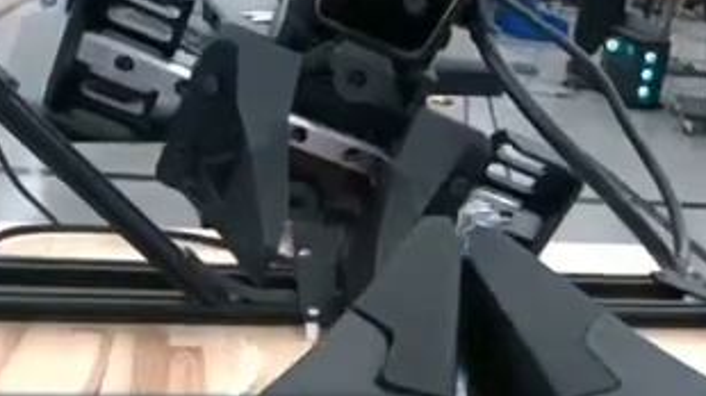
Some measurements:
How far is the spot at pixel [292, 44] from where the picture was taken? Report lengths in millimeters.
254mm
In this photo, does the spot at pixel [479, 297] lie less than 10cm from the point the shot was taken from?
Yep
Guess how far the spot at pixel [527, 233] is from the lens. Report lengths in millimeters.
272mm
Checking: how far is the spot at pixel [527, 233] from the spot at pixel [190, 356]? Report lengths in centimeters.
41.3cm
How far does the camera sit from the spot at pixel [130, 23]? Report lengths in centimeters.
24.3cm
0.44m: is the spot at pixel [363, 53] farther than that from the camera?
Nope
